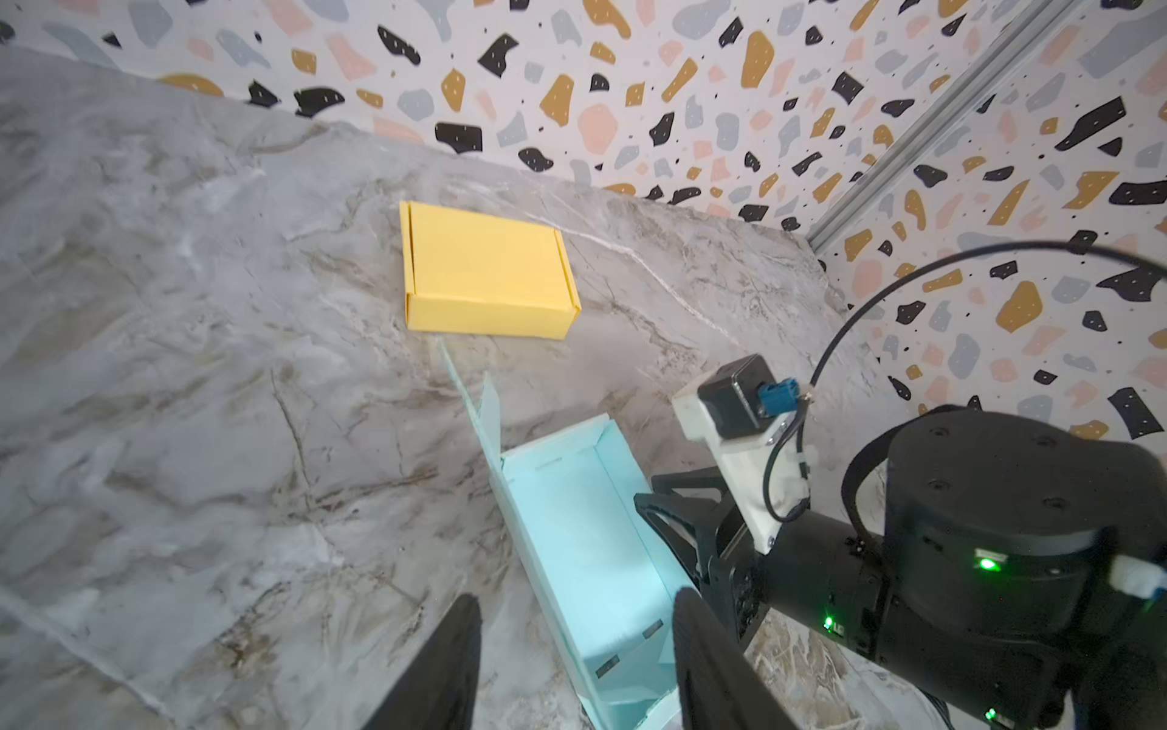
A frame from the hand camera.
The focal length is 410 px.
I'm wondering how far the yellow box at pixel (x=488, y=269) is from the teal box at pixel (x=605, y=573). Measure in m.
about 0.256 metres
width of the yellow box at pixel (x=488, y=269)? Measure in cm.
about 15.1 centimetres
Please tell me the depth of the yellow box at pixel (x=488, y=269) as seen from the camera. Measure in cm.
about 36.3 centimetres
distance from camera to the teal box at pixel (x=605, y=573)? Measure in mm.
about 317 millimetres
